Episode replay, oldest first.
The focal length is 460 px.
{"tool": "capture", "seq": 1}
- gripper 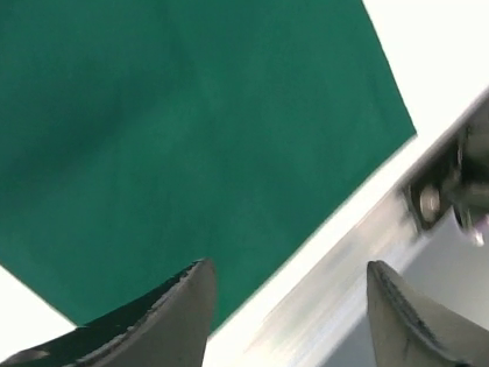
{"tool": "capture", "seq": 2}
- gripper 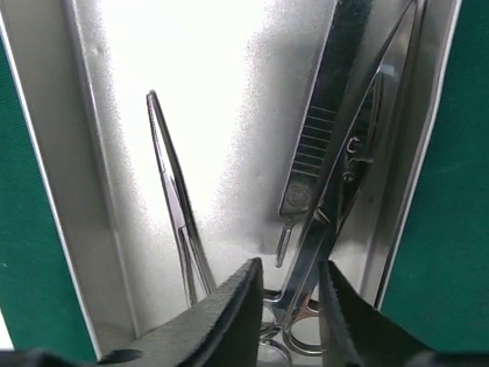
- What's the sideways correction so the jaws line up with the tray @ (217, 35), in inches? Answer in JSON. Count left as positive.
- {"left_in": 0.7}
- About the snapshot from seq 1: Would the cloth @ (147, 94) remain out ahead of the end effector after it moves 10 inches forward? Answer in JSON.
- {"value": false}
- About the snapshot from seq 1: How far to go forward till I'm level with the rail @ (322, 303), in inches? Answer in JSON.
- {"value_in": 4.7}
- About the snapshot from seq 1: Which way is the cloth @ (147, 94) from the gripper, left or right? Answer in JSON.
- {"value": "left"}
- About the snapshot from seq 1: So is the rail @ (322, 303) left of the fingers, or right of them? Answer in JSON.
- {"value": "right"}
